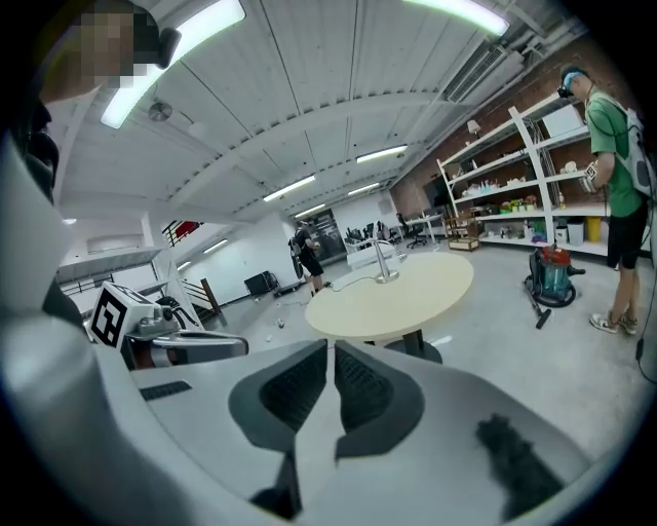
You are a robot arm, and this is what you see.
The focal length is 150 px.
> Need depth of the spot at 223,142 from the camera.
61.4 in
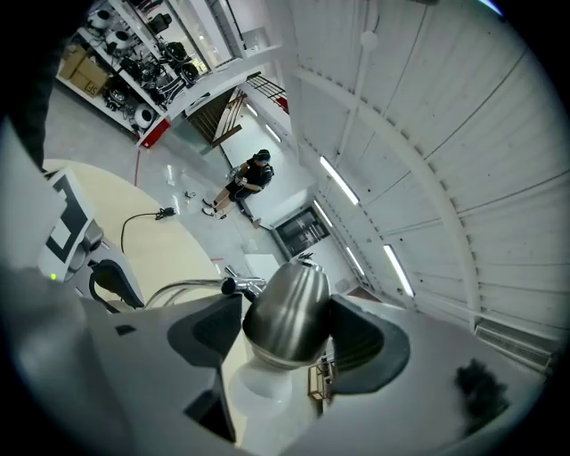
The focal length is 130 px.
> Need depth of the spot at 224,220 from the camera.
115.7 in
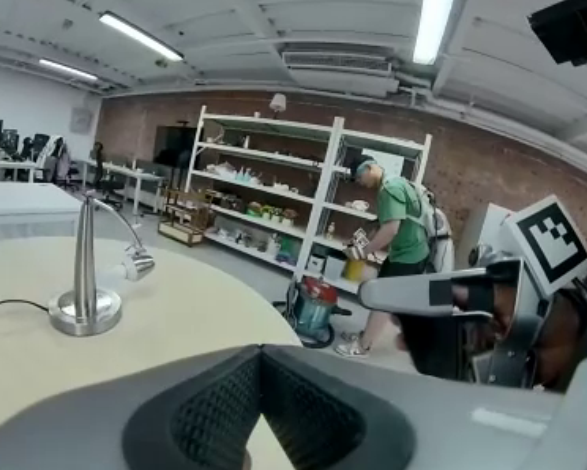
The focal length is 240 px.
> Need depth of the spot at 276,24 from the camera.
88.0 in
